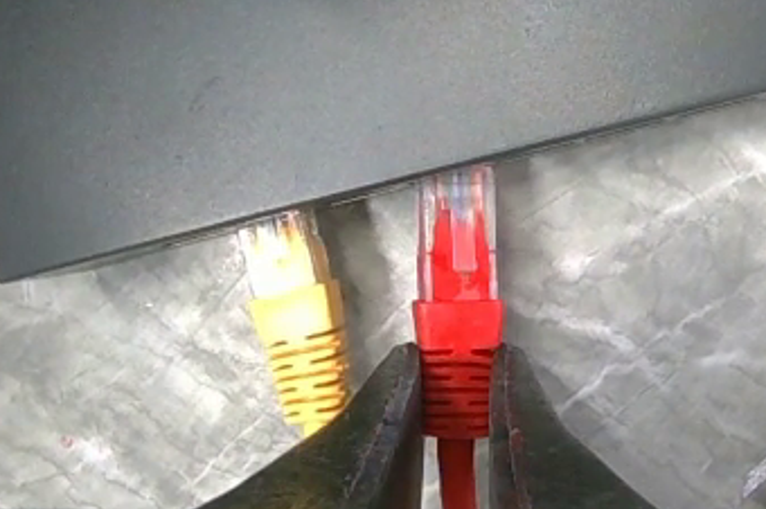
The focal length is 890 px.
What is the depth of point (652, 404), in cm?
15.7
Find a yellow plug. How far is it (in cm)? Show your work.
Location: (298, 314)
Edge pixels: (260, 335), (344, 308)
Span in the image = √((344 - 260)² + (335 - 308)²) = 88 px
True span ≈ 1.4 cm
Depth = focal length · true span / span in the image = 890 · 1.4 / 88 = 14.2 cm
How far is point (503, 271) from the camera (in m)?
0.158
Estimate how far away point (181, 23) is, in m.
0.131
